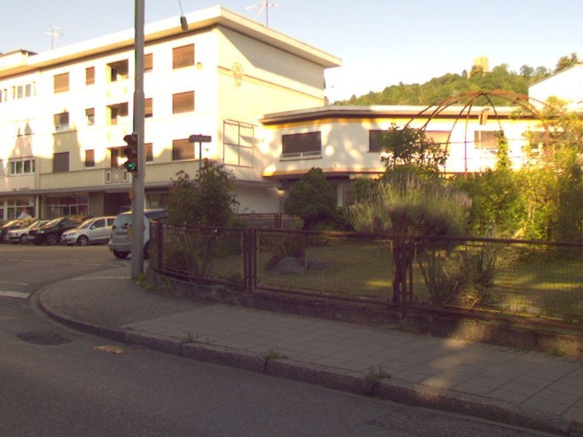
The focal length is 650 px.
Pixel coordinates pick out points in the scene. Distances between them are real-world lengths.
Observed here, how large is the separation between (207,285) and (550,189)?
730cm

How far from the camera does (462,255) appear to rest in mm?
8011

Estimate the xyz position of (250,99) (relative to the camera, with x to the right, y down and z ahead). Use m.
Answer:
(-2.55, -7.11, 39.83)

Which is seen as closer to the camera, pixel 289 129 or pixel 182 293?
pixel 182 293

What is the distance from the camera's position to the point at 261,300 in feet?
31.6

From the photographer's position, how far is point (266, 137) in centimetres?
4054

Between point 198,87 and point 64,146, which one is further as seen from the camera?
point 64,146

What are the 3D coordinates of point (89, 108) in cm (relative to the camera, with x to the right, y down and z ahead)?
(-1375, -727, 4333)

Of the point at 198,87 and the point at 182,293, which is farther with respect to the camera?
the point at 198,87

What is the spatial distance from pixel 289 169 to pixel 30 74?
22097mm

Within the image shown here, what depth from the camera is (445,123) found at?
127 feet

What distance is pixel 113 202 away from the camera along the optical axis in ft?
141

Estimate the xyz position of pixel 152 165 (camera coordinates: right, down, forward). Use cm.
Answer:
(-864, -318, 3993)

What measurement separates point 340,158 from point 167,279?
27252 millimetres

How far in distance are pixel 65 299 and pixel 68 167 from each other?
3512 centimetres

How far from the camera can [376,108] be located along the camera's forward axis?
37641 mm

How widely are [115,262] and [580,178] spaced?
13.4 metres

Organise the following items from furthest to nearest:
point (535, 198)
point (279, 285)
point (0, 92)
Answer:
point (0, 92)
point (535, 198)
point (279, 285)

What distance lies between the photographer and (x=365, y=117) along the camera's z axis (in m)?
38.2

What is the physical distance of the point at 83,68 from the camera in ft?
143

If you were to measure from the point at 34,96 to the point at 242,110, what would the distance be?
17.6m

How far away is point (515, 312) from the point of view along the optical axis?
25.3 ft

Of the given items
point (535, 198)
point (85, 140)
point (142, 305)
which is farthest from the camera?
point (85, 140)
